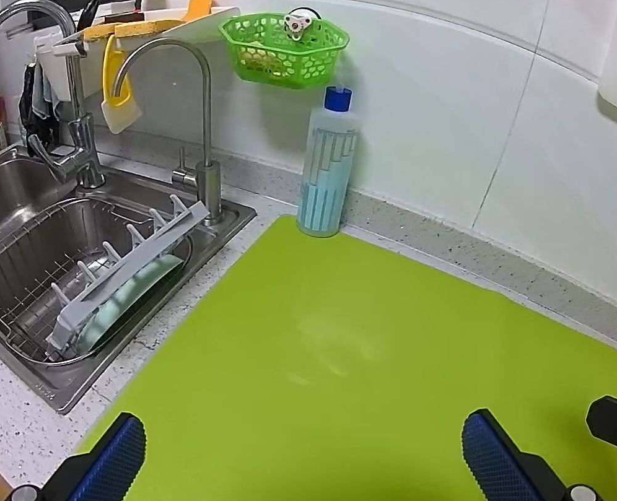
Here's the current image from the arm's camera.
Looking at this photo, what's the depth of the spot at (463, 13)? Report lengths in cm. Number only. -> 36.4
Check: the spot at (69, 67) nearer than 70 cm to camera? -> Yep
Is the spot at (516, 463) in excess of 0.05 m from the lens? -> Yep
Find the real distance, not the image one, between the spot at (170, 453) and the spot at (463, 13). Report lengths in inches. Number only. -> 22.0
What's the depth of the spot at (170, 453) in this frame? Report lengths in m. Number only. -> 0.280
